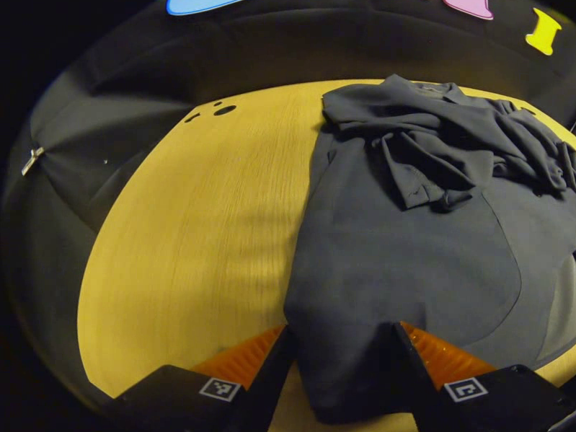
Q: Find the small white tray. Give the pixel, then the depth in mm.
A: I can't find the small white tray in this picture.
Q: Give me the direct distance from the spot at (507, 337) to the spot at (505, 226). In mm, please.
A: about 124 millimetres
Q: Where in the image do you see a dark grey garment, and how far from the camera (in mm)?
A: (402, 256), 156 millimetres
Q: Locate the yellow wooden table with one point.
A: (200, 213)
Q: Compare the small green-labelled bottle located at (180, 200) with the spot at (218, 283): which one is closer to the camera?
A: I don't see a small green-labelled bottle.
